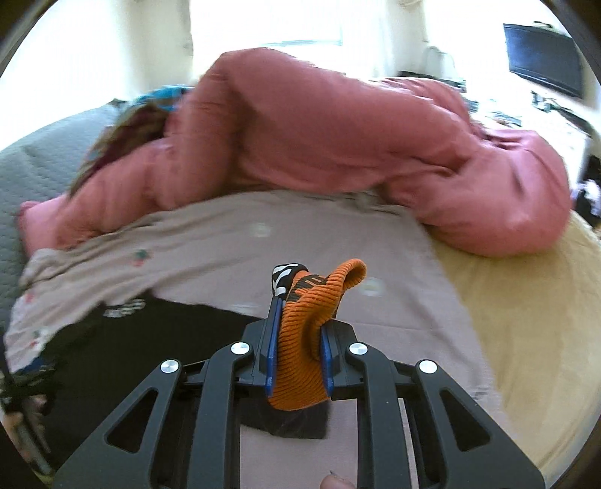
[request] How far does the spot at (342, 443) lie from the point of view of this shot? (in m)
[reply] 0.165
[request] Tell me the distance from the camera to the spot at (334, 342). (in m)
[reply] 0.082
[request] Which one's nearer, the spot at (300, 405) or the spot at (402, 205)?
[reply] spot at (300, 405)
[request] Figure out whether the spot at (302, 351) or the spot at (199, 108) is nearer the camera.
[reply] spot at (302, 351)
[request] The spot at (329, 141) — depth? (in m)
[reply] 0.357
